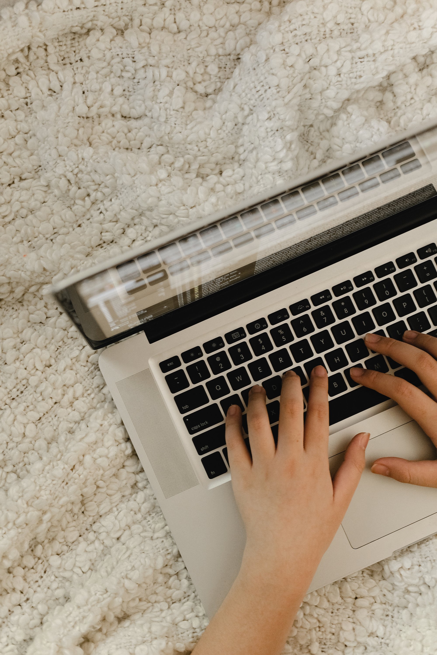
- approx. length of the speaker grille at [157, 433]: 10.3 centimetres
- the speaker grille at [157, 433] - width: 2.9 centimetres
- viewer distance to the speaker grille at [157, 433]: 56.4 centimetres
